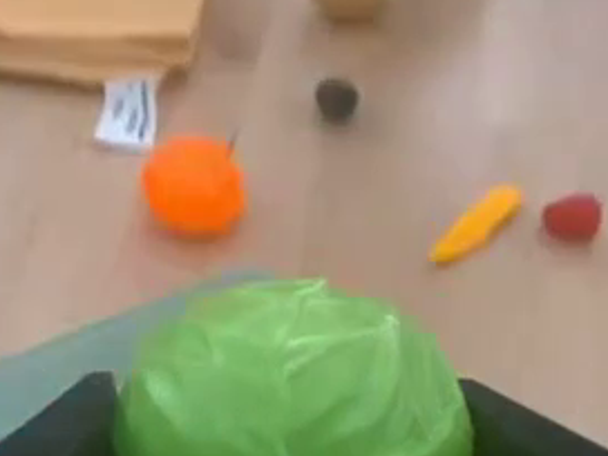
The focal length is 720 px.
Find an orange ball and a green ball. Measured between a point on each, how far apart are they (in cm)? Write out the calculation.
Orange ball: pixel (193, 186), depth ≈ 35.9 cm
Green ball: pixel (298, 437), depth ≈ 8.3 cm
Offset across the image ≈ 7.5 cm
Depth offset = 35.9 − 8.3 = 27.6 cm
Total distance = √(offset across the image² + depth offset²) = √(7.5² + 27.6²) = 28.6 cm
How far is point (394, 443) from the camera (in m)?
0.084
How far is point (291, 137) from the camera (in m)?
0.416
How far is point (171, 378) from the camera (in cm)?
9.1
